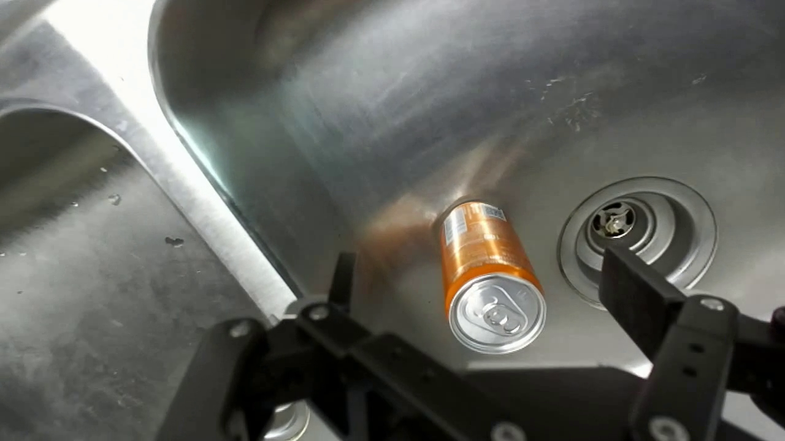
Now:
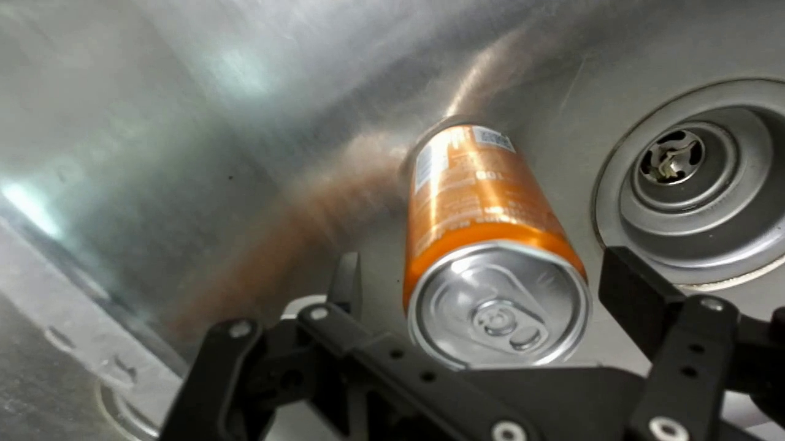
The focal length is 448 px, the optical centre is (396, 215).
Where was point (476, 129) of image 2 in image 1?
[481, 206]
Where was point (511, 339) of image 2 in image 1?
[504, 327]
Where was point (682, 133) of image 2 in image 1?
[619, 204]
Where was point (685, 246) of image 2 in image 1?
hidden
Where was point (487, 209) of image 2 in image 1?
[491, 256]
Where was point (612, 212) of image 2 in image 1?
[572, 257]
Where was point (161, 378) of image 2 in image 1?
hidden
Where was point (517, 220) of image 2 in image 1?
[507, 262]
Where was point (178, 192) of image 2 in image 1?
[317, 244]
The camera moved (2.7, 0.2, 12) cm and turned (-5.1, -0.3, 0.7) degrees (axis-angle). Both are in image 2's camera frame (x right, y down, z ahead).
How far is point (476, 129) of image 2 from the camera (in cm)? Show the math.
Same point in image 1: (481, 206)
Lens distortion: small
With the camera's turn undone = (481, 206) rotated by (5.1, 0.3, -0.7) degrees = (484, 165)
Disparity in y = 165 - 129 = 36 px
Pixels from centre = 165 - 215 = -50 px
Depth = (focal length * move down - pixels from centre * move ahead) / disparity = (448 * 0.2 - (-50) * 12) / 36 = (89.6 - (-600)) / 36 = 689.6 / 36 = 19.2 cm
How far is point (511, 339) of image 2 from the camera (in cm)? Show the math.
Same point in image 1: (504, 327)
Lens distortion: small
With the camera's turn undone = (504, 327) rotated by (5.1, 0.3, -0.7) degrees = (506, 284)
Disparity in y = 284 - 339 = -55 px
Pixels from centre = 284 - 215 = 69 px
Depth = (focal length * move down - pixels from centre * move ahead) / disparity = (448 * 0.2 - 69 * 12) / (-55) = (89.6 - 828) / (-55) = -738.4 / (-55) = 13.4 cm
